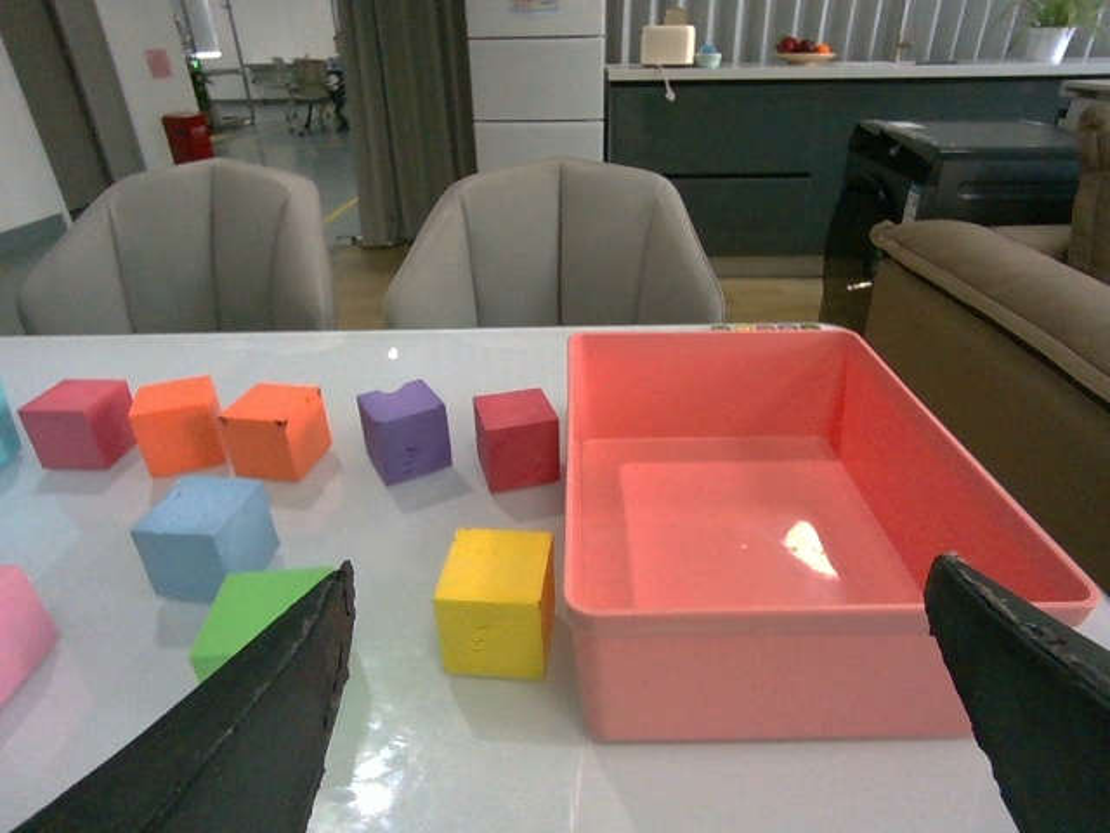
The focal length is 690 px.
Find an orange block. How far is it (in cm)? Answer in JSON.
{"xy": [274, 426], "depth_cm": 55.7}
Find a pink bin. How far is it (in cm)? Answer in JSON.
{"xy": [769, 495], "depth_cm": 55.4}
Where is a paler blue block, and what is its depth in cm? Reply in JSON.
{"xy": [210, 530], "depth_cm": 43.2}
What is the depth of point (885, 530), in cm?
51.1
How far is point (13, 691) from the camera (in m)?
0.399
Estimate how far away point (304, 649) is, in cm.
8.2
